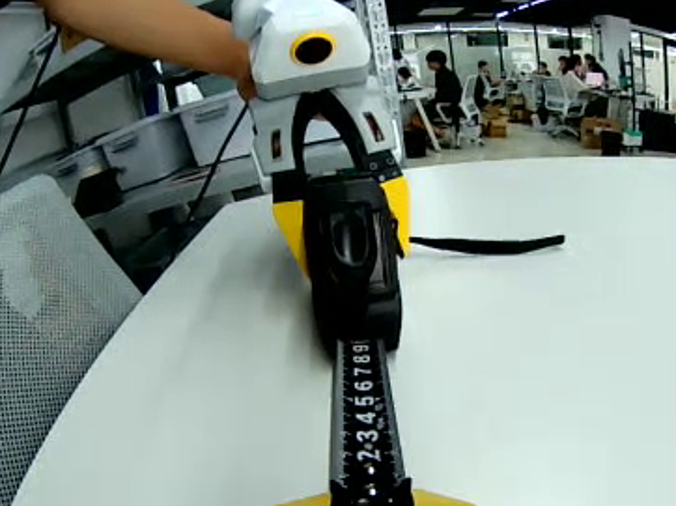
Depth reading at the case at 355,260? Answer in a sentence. In this image, the depth of the case at 355,260 is roughly 7 inches.
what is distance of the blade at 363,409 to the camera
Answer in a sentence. Seen from the camera, the blade at 363,409 lies at a depth of 6 inches.
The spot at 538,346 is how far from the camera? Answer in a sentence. The spot at 538,346 appears at a camera distance of 7 inches.
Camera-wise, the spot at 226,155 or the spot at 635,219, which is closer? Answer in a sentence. The spot at 226,155 and the spot at 635,219 differ in depth, and the closer of them is the spot at 635,219.
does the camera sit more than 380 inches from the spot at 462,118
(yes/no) No.
